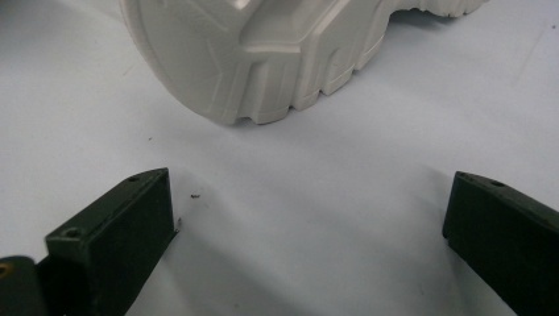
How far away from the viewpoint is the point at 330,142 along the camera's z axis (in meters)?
0.139

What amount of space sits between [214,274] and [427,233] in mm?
89

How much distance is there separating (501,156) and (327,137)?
83 millimetres

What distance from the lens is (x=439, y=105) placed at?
148 millimetres

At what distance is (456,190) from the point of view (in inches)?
3.49

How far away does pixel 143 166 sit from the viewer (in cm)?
13.6

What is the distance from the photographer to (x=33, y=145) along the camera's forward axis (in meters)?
0.141

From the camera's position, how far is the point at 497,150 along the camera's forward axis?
0.450 ft

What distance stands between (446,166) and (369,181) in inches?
1.49

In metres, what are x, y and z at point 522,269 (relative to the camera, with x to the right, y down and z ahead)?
(0.059, 0.027, 0.069)

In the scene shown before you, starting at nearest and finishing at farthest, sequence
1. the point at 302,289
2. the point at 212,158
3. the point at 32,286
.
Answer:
the point at 32,286 < the point at 302,289 < the point at 212,158

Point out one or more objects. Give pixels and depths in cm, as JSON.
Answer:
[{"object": "white sole", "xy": [277, 53], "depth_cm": 11.4}]

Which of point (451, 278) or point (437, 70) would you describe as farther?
point (437, 70)

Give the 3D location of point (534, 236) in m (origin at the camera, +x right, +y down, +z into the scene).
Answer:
(0.059, 0.018, 0.065)

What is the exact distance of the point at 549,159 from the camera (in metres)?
0.135

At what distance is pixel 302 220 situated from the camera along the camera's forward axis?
12.4cm

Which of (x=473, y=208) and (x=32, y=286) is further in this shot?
(x=473, y=208)

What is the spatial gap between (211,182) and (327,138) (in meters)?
0.059
